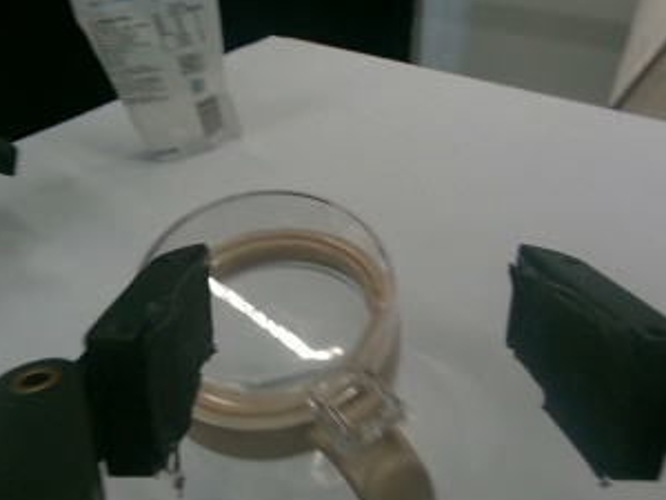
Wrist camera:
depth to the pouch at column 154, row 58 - 36.0 centimeters
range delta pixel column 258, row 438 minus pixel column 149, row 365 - 5.4 centimeters
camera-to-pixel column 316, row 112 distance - 45.7 centimeters
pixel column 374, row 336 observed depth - 13.9 centimeters
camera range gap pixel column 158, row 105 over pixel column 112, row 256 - 6.1 centimeters
